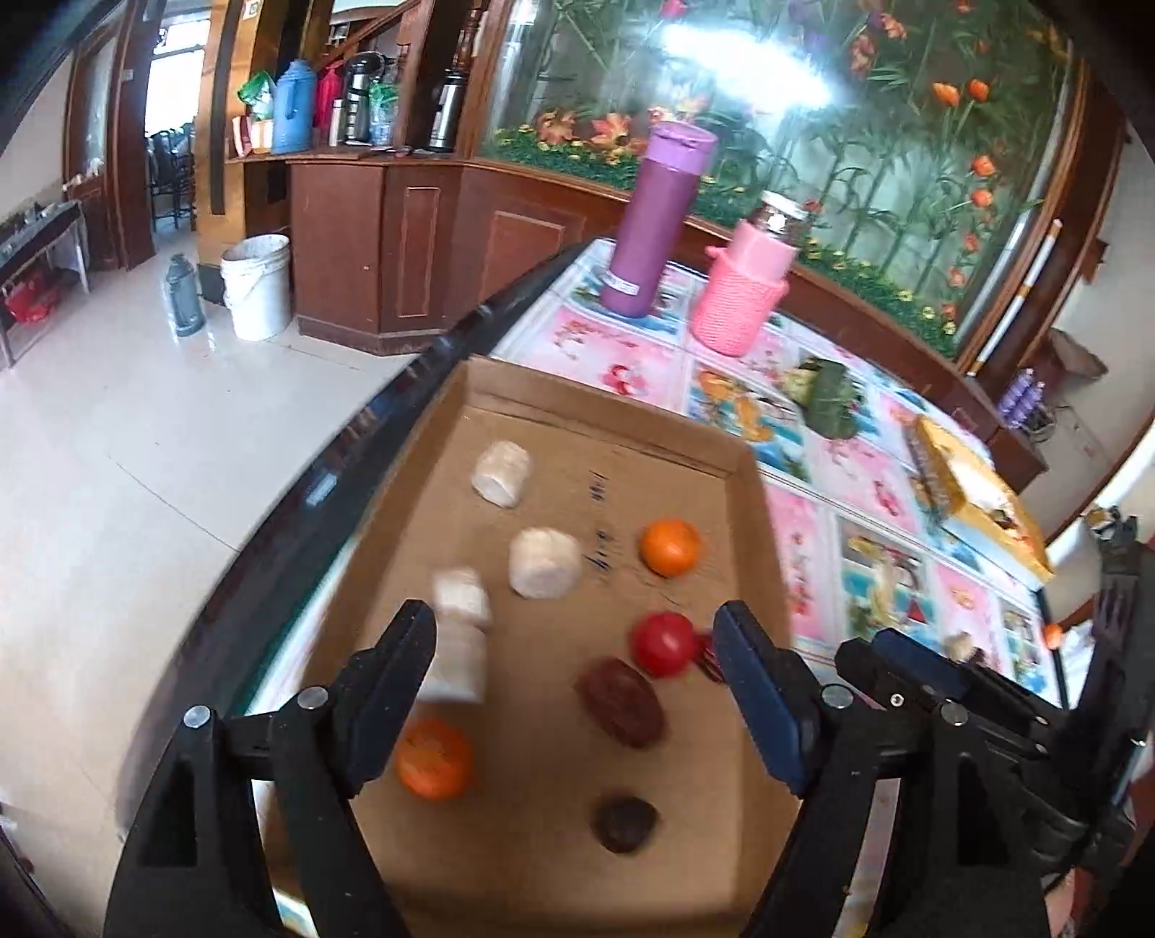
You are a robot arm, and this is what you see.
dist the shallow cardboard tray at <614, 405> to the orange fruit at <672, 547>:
11 centimeters.
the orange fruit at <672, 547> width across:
4 centimeters.
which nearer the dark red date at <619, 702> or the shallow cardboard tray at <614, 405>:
The dark red date.
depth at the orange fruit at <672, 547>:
23 centimeters.
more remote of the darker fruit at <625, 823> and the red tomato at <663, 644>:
The red tomato.
